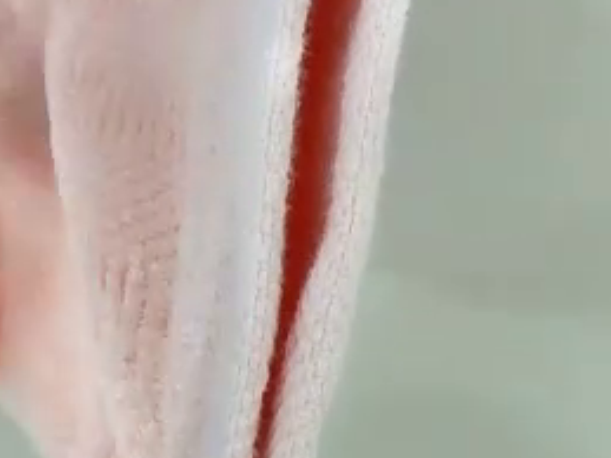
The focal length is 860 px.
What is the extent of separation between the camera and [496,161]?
0.531m

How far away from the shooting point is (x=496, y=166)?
53.2cm

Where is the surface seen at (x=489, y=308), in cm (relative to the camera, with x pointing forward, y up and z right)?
(54.2, -4.9, 11.9)

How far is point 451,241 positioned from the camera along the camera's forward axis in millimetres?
540

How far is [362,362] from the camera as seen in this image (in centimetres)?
55.6

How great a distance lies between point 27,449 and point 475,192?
0.367 meters

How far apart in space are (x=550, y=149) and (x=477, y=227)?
0.068m

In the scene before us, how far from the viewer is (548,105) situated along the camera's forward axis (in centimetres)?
52.3

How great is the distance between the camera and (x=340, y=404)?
0.561 metres

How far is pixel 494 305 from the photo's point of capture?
542 millimetres

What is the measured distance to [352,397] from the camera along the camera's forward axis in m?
0.559

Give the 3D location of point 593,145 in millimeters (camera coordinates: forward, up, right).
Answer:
(523, 55, 182)

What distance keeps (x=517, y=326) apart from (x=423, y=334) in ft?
0.203

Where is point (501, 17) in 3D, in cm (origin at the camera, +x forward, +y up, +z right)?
(51.9, 13.3, 12.4)

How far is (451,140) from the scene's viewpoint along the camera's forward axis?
1.746 ft
